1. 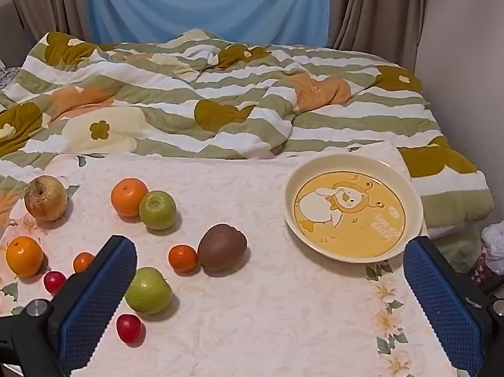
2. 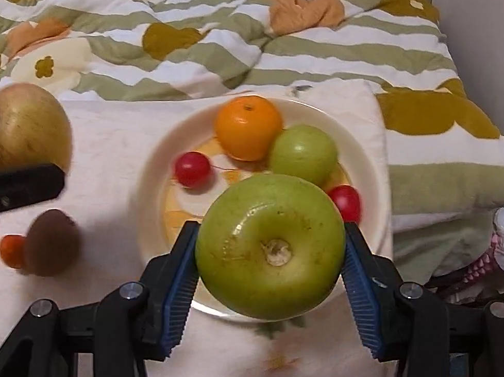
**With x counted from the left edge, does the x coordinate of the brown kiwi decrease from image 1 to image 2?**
Yes

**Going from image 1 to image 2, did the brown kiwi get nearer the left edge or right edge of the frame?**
Left edge

